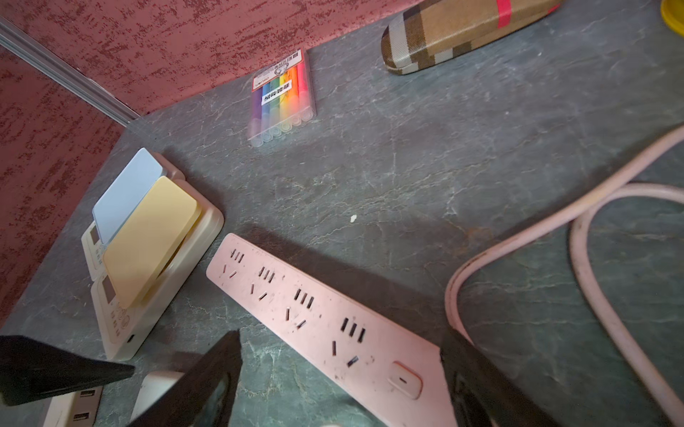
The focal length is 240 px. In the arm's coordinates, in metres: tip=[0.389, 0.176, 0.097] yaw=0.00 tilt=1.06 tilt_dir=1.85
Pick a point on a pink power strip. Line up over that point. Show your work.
Pink power strip: pixel (315, 314)
Spot straight below the gripper: (382, 350)
Offset right in the image ≈ -0.045 m
Offset up in the image ≈ 0.021 m
Image right, in the arm's axes = (cos(yaw), sin(yaw)) = (cos(0.00), sin(0.00)) = (1.000, 0.000)
Image up, in the arm's axes = (-sin(yaw), cos(yaw)) = (0.000, 1.000)
Move = offset right × image right + offset up × image up = -0.045 × (1.000, 0.000) + 0.021 × (0.000, 1.000) = (-0.045, 0.021) m
Target = tip + move = (0.389, 0.176) + (-0.045, 0.021) = (0.344, 0.197) m
Distance to move = √((-0.045)² + 0.021²) = 0.050 m
Lined up before the move (within 0.02 m)? 0.050 ≥ 0.02, so no
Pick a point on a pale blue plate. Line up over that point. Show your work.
Pale blue plate: pixel (127, 195)
Spot straight below the gripper: (382, 350)
Offset right in the image ≈ -0.368 m
Offset up in the image ≈ 0.190 m
Image right, in the arm's axes = (cos(yaw), sin(yaw)) = (cos(0.00), sin(0.00)) = (1.000, 0.000)
Image up, in the arm's axes = (-sin(yaw), cos(yaw)) = (0.000, 1.000)
Move = offset right × image right + offset up × image up = -0.368 × (1.000, 0.000) + 0.190 × (0.000, 1.000) = (-0.368, 0.190) m
Target = tip + move = (0.389, 0.176) + (-0.368, 0.190) = (0.021, 0.366) m
Distance to move = √((-0.368)² + 0.190²) = 0.414 m
Lined up before the move (within 0.02 m)? 0.414 ≥ 0.02, so no
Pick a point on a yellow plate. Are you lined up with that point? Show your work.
Yellow plate: pixel (148, 240)
Spot straight below the gripper: (382, 350)
Offset right in the image ≈ -0.267 m
Offset up in the image ≈ 0.106 m
Image right, in the arm's axes = (cos(yaw), sin(yaw)) = (cos(0.00), sin(0.00)) = (1.000, 0.000)
Image up, in the arm's axes = (-sin(yaw), cos(yaw)) = (0.000, 1.000)
Move = offset right × image right + offset up × image up = -0.267 × (1.000, 0.000) + 0.106 × (0.000, 1.000) = (-0.267, 0.106) m
Target = tip + move = (0.389, 0.176) + (-0.267, 0.106) = (0.122, 0.282) m
Distance to move = √((-0.267)² + 0.106²) = 0.287 m
Lined up (within 0.02 m)? 0.287 ≥ 0.02, so no
